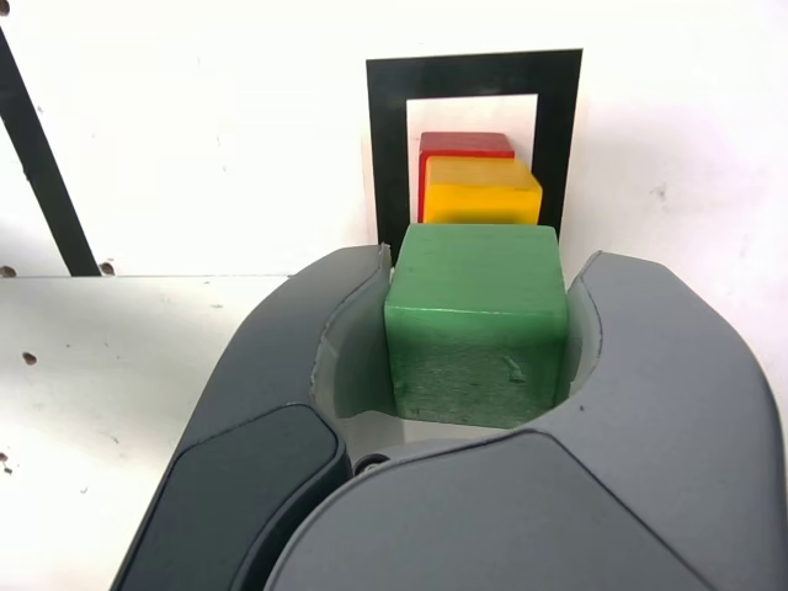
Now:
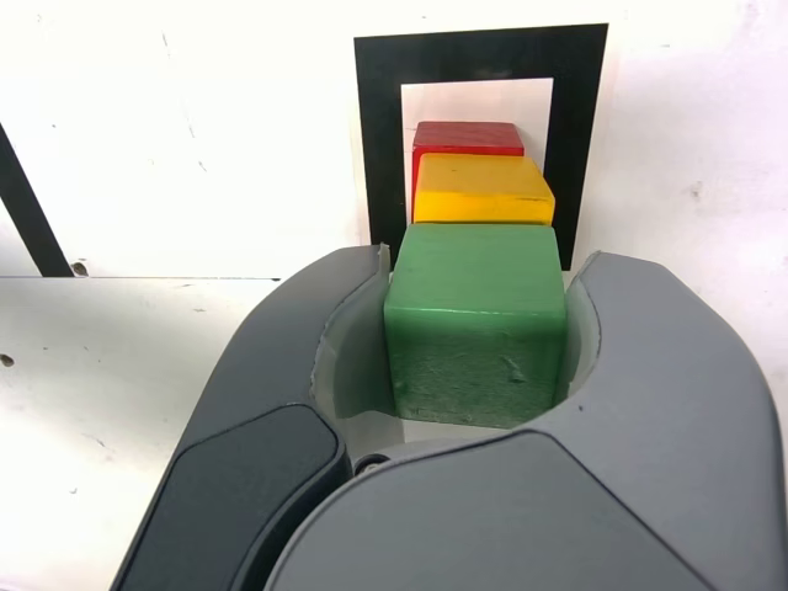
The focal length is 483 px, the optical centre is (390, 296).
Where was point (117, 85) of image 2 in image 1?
[154, 100]
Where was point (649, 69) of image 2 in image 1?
[618, 87]
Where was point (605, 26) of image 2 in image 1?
[579, 51]
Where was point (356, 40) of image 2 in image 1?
[368, 61]
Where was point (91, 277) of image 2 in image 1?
[117, 276]
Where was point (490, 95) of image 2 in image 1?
[483, 109]
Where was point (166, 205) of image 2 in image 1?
[192, 207]
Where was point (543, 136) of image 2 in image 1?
[530, 144]
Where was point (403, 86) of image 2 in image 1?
[408, 102]
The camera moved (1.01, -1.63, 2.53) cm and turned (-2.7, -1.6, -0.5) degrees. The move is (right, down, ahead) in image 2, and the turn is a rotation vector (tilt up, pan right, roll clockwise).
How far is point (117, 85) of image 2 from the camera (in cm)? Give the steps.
Same point in image 1: (154, 100)
Lens distortion: small
Without the rotation = (154, 100) rotated by (2.7, 1.6, 0.5) degrees = (168, 74)
Disparity in x = 168 − 117 = 51 px
Pixels from centre = 168 − 390 = -222 px
Depth = (focal length × move right − pixels from centre × move ahead) ÷ disparity = (483 × 1.01 − (-222) × 2.53) ÷ 51 = (487.83 − (-561.66)) ÷ 51 = 1049.49 ÷ 51 = 20.6 cm
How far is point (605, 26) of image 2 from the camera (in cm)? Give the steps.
Same point in image 1: (579, 51)
Lens distortion: small
Without the rotation = (579, 51) rotated by (2.7, 1.6, 0.5) degrees = (602, 20)
Disparity in y = 20 − 26 = -6 px, too small to triangulate
Estimated depth ≈ 18.1 cm
